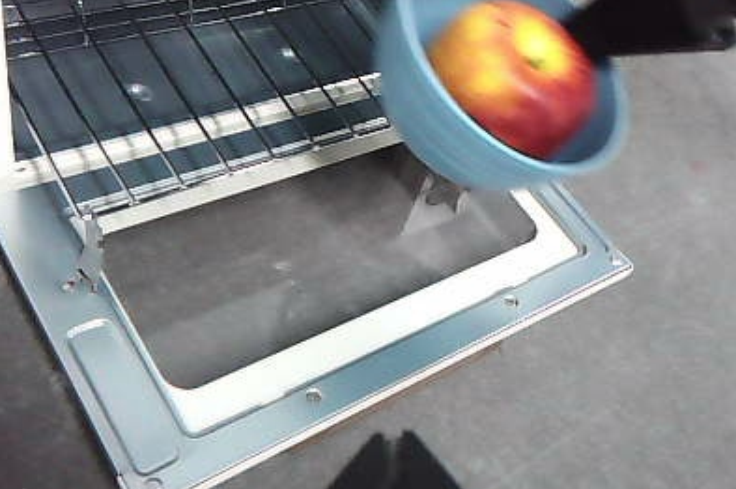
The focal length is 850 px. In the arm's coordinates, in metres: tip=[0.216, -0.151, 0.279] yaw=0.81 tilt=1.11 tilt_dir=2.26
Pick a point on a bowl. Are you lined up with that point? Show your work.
Bowl: pixel (428, 120)
Going straight down, the gripper lands: below the image
Offset right in the image ≈ 0.040 m
Offset up in the image ≈ 0.222 m
Image right, in the arm's axes = (cos(yaw), sin(yaw)) = (cos(0.81), sin(0.81)) = (0.689, 0.724)
Image up, in the arm's axes = (-sin(yaw), cos(yaw)) = (-0.724, 0.689)
Move = offset right * image right + offset up * image up = 0.040 * (0.689, 0.724) + 0.222 * (-0.724, 0.689) = (-0.133, 0.182) m
Goal = tip + move = (0.216, -0.151) + (-0.133, 0.182) = (0.083, 0.031) m
Distance to move = sqrt((-0.133)^2 + 0.182^2) = 0.225 m
Lined up (within 0.02 m)? 0.225 >= 0.02, so no
